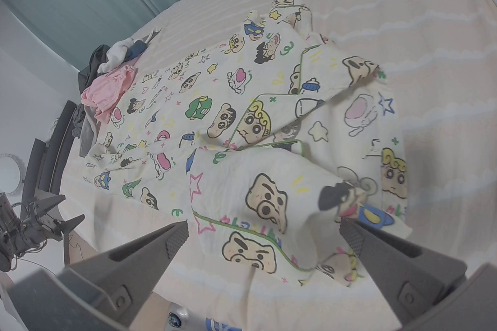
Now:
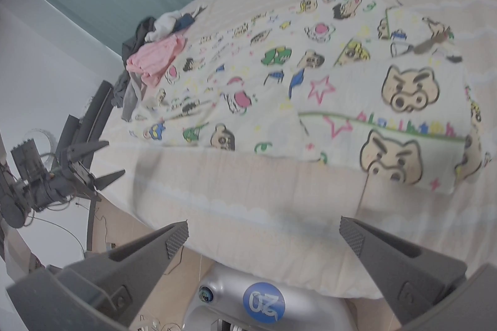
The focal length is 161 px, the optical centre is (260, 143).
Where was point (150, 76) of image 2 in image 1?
[102, 112]
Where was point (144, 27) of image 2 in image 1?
[97, 57]
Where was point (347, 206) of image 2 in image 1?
[241, 270]
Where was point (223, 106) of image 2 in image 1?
[151, 164]
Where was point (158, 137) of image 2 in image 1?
[106, 187]
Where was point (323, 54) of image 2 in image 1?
[236, 109]
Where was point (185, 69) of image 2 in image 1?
[129, 111]
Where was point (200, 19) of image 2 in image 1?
[151, 46]
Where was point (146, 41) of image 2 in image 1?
[99, 73]
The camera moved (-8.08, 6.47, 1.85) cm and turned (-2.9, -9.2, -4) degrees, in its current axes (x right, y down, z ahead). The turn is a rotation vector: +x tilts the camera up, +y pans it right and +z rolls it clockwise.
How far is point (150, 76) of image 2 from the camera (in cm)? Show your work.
Match in image 1: (102, 112)
Lens distortion: too large to triangulate
Depth by eye ≈ 44.2 cm
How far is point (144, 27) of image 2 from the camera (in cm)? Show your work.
Match in image 1: (97, 57)
Lens distortion: too large to triangulate
Depth by eye ≈ 47.2 cm
